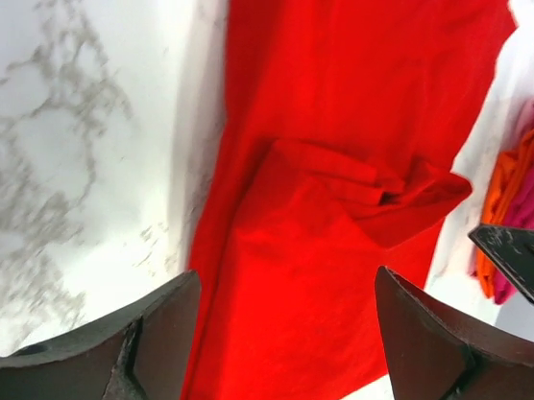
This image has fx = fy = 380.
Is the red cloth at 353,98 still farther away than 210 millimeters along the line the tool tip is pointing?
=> No.
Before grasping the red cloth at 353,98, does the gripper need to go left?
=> No.
